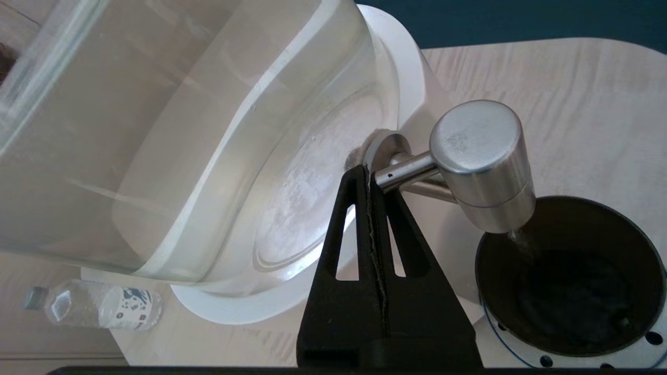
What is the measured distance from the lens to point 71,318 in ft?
1.736

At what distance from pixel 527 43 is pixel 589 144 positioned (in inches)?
5.96

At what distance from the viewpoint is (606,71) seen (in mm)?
341

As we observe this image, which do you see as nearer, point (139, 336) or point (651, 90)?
point (651, 90)

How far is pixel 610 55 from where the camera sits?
0.345m

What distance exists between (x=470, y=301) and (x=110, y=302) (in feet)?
1.871

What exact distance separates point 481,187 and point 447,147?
0.015 metres

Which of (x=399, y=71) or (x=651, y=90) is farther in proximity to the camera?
(x=651, y=90)

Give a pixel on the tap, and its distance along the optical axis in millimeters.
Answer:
(482, 155), 88 millimeters

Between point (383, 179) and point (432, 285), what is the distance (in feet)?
0.133

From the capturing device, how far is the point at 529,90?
0.379m

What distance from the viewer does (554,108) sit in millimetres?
356

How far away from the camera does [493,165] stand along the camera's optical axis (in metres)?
0.087

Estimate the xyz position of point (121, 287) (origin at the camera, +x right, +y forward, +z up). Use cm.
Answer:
(-37.4, 59.2, -16.8)

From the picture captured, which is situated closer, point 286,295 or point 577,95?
point 286,295

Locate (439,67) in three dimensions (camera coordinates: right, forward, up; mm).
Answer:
(146, 468, 173)

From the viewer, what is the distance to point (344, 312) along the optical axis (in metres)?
0.078

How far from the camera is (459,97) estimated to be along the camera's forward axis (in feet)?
1.415
